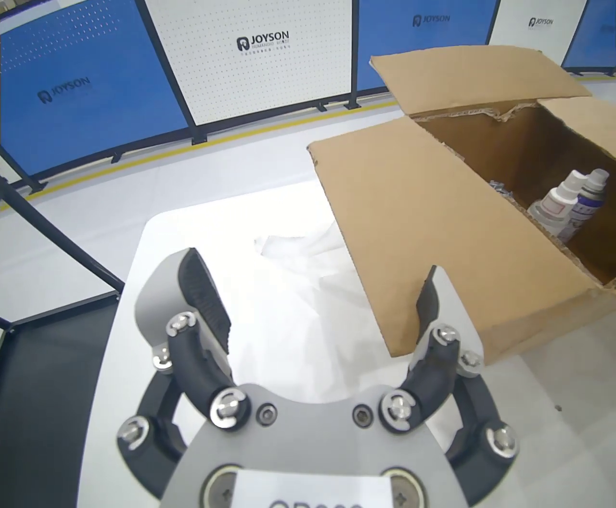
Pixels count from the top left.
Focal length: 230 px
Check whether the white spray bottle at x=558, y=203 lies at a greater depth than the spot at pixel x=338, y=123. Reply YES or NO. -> NO
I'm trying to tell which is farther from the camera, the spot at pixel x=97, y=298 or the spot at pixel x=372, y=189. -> the spot at pixel x=97, y=298
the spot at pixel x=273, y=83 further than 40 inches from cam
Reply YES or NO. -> YES
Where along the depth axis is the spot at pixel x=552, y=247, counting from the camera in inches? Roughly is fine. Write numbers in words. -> five inches
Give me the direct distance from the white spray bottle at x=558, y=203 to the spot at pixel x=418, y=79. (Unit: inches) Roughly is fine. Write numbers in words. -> eight inches
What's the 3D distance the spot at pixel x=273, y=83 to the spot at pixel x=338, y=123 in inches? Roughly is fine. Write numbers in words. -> twenty-five inches
